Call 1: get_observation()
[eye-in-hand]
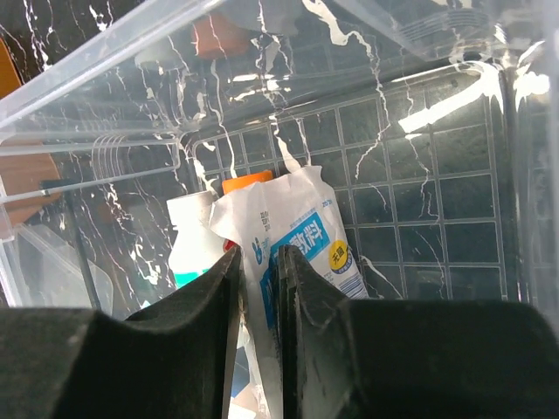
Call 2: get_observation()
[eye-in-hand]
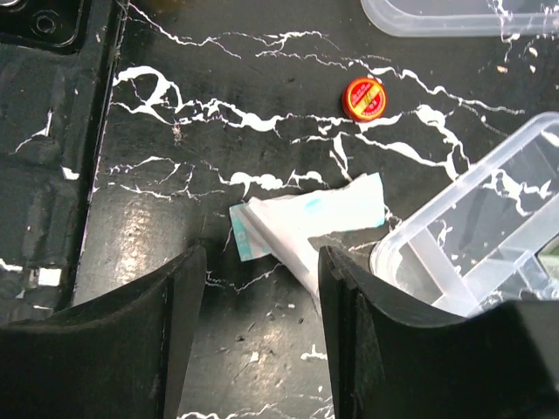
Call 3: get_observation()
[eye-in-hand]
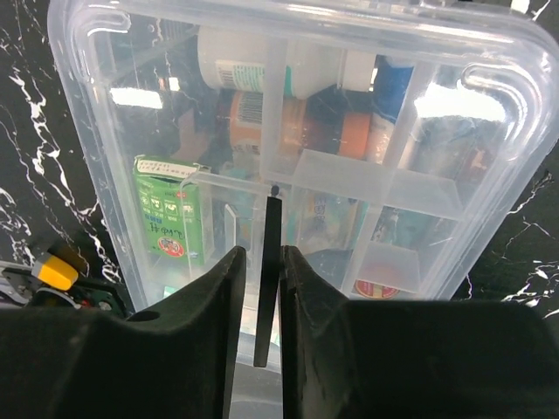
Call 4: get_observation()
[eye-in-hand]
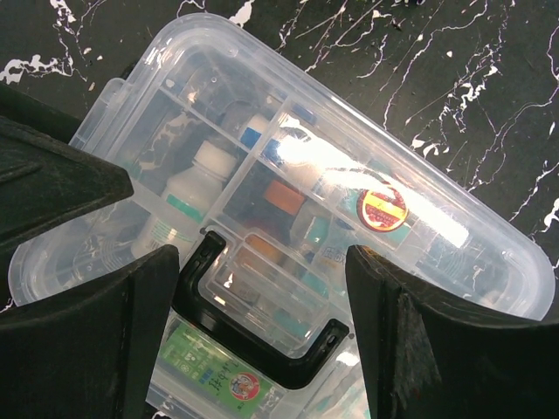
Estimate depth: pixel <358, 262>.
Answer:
12.6 centimeters
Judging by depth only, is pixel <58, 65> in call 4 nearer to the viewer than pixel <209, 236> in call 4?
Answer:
nope
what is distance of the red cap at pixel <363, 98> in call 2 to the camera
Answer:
19.6 centimeters
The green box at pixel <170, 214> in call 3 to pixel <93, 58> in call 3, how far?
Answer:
7.4 centimeters
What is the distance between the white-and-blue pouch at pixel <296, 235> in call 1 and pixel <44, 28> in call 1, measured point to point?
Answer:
32.0 centimeters
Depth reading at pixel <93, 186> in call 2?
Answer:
17.6 centimeters
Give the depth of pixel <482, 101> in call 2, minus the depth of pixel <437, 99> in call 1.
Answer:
6.5 centimeters
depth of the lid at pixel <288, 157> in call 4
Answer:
15.4 centimeters
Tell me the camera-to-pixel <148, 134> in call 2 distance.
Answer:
18.2 centimeters
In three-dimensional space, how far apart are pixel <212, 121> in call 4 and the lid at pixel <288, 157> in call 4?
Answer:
3.7 centimeters
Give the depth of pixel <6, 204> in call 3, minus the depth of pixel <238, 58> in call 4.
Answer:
26.7 centimeters
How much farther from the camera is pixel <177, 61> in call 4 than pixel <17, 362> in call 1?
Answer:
12.0 centimeters
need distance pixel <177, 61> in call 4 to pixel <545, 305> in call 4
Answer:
19.9 centimeters
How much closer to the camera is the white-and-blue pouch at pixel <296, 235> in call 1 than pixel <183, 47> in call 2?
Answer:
2.9 centimeters
